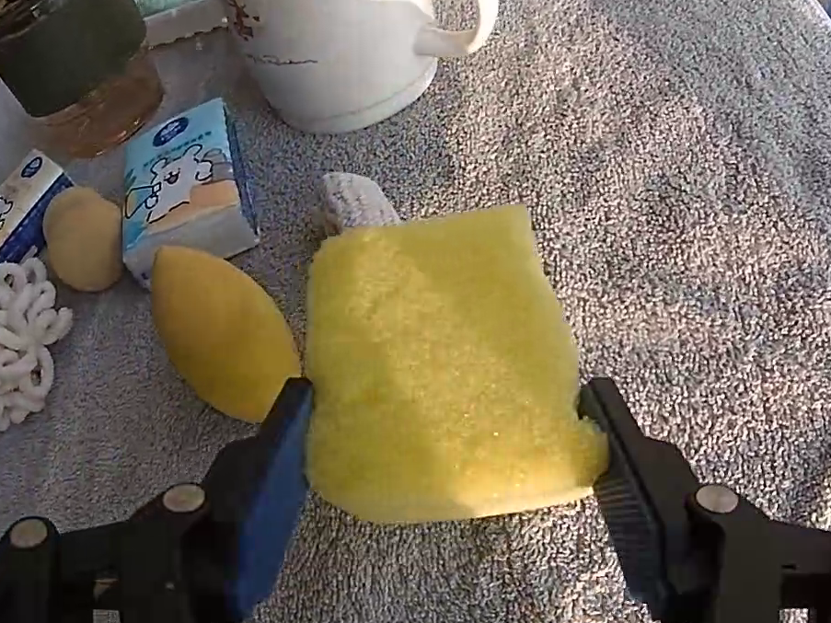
For the small yellow sponge at (438, 362) to end up at the yellow teardrop sponge at (224, 332), does it shift right or left? Answer: left
Quick one: the small yellow sponge at (438, 362) wider than 0.03 m? (yes/no) Answer: Yes
